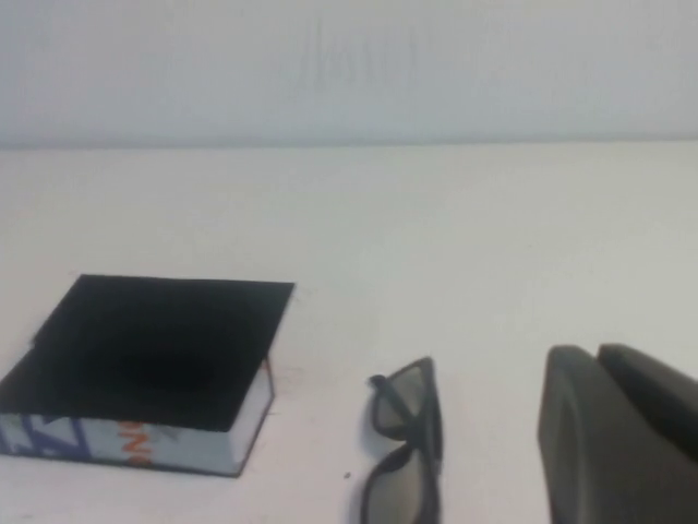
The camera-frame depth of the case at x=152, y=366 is 41.7 centimeters.
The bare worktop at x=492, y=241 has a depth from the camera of 58.1 centimeters.
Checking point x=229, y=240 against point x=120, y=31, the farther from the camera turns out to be point x=120, y=31.
